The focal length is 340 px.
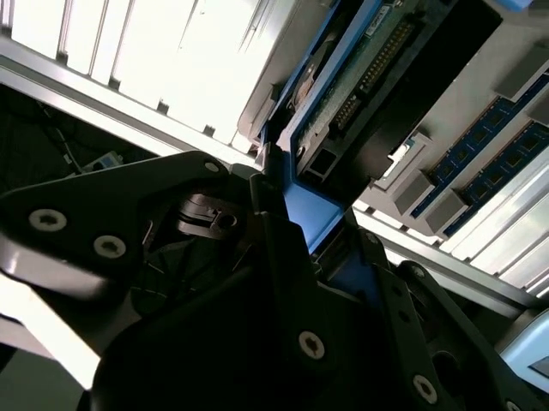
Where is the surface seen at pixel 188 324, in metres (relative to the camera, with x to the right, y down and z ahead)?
(-0.017, 0.023, 0.066)

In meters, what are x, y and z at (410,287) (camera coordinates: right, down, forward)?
(0.047, 0.028, 0.115)

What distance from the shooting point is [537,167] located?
283 mm

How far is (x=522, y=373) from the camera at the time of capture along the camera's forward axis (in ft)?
1.228

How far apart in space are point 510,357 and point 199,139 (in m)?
0.395

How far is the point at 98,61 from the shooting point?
25.1 cm

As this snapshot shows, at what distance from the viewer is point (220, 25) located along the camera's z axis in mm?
236

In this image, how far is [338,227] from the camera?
0.133 meters

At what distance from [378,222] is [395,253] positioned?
0.043m

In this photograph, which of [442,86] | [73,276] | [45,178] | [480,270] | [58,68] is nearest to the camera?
[73,276]

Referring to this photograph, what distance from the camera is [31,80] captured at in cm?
25.9

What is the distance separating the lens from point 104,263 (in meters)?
0.063

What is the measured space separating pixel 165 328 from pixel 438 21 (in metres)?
0.101

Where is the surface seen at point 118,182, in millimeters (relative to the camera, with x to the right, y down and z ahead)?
(-38, -5, 83)

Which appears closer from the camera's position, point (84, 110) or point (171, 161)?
point (171, 161)

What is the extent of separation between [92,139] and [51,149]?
0.160 meters

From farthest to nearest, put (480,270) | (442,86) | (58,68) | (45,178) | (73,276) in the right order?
(45,178), (480,270), (58,68), (442,86), (73,276)

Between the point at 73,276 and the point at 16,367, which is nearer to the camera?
the point at 73,276

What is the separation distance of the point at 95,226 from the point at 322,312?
0.051 metres

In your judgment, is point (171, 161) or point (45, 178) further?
point (45, 178)

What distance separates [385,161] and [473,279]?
1.014 feet

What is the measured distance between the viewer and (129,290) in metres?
0.070

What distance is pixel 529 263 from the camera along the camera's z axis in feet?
1.103
